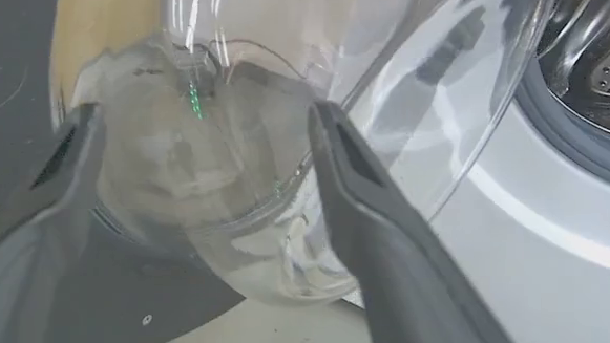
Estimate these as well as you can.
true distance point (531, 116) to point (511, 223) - 0.12 m
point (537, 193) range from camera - 0.58 m
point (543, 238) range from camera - 0.58 m
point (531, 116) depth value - 0.54 m
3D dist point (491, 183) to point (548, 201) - 0.06 m
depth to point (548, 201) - 0.58 m
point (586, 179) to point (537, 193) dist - 0.05 m
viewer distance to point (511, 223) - 0.59 m
